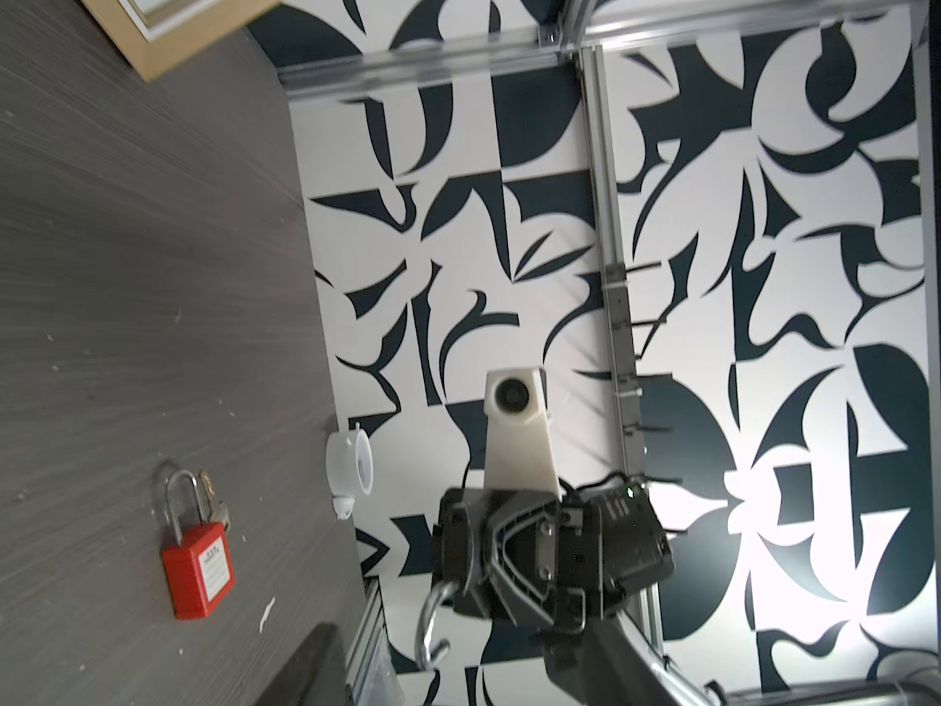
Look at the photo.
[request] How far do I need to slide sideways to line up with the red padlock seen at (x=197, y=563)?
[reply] 16.3 centimeters left, approximately.
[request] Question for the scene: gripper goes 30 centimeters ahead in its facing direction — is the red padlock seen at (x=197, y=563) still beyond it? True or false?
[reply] False
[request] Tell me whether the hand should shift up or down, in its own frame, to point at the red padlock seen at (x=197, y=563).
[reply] You'd move down.
